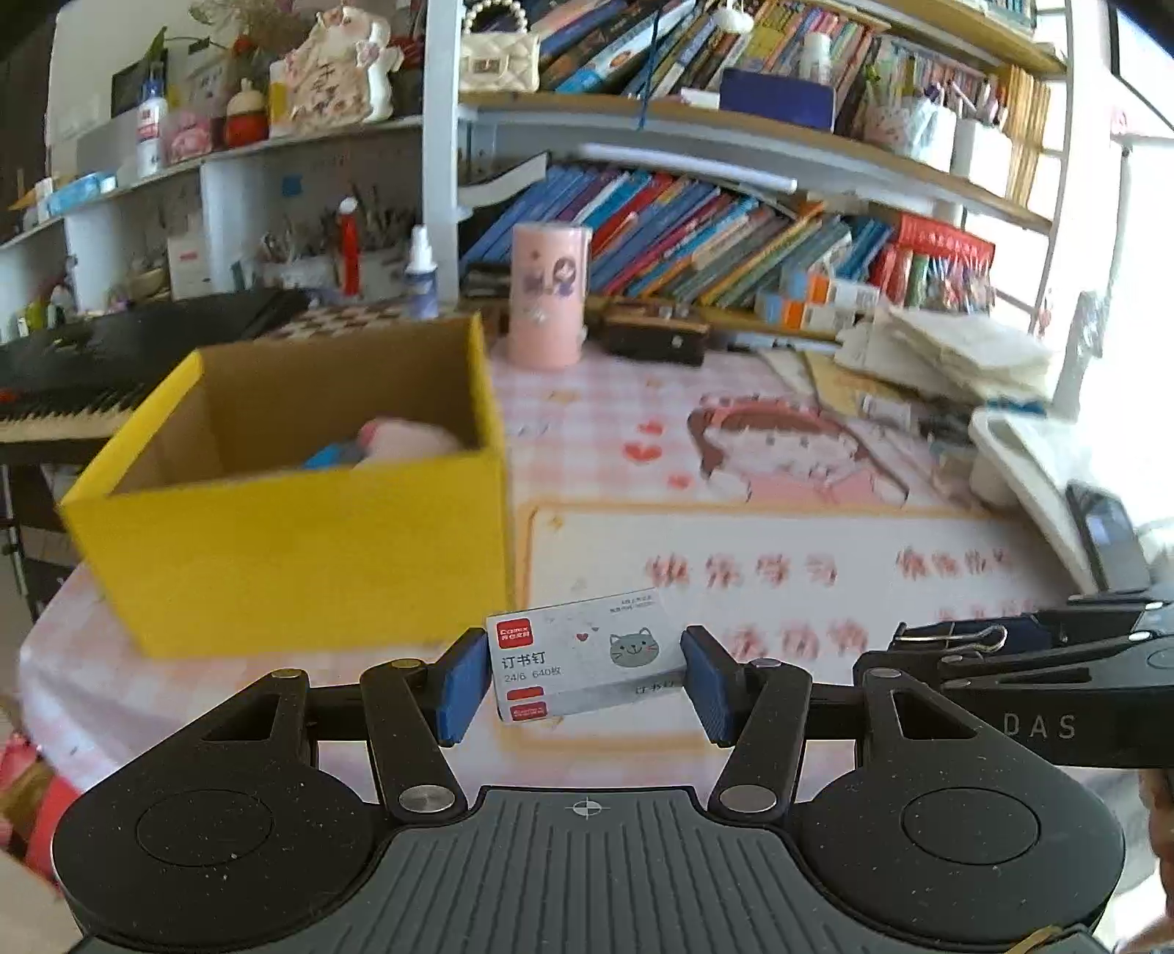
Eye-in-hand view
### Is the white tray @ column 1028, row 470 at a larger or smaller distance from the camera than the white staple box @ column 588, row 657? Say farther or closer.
Farther

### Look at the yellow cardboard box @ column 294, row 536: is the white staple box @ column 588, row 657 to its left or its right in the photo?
Right

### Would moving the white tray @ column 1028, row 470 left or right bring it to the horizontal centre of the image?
Left

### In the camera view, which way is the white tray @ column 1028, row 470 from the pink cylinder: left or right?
Right

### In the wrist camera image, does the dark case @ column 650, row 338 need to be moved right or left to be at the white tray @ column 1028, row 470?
Right

